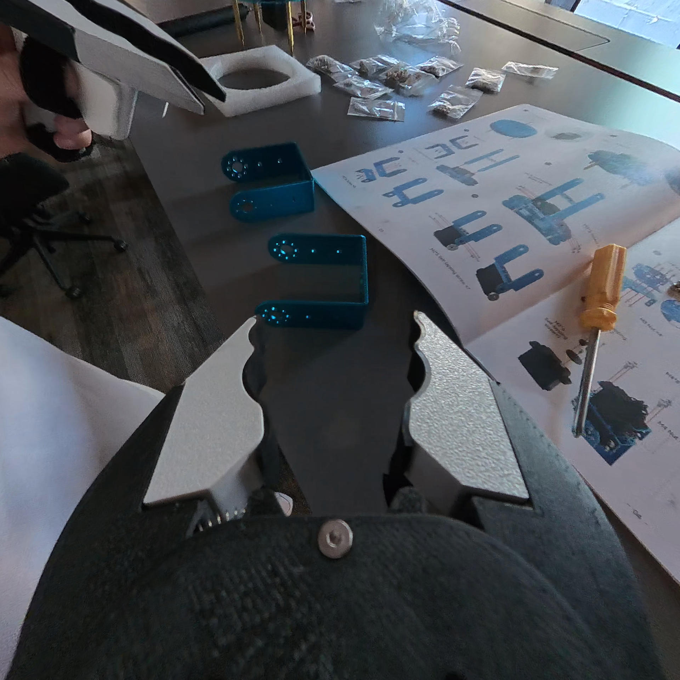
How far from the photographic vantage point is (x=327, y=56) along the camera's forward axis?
1.206 ft

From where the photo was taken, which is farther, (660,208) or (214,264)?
(660,208)

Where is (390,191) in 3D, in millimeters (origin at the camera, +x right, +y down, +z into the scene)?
(42, -125, 240)

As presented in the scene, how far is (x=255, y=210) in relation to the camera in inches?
8.50

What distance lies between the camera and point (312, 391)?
0.521 feet

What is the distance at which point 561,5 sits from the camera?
1.793 m

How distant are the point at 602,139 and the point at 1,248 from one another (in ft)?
8.707

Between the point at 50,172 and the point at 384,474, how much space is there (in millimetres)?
2021

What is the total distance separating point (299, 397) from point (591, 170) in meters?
0.303

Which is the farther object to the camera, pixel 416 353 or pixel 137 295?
pixel 137 295

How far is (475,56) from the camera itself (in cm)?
39.8

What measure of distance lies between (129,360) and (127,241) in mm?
874

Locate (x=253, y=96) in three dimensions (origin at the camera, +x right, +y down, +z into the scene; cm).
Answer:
(-9.0, -25.4, 29.8)

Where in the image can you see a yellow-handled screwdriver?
(603,290)

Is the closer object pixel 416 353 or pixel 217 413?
pixel 217 413

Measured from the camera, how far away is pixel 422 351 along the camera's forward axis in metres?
0.104

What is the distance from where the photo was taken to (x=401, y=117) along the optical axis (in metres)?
0.310

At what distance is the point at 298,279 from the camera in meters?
0.197
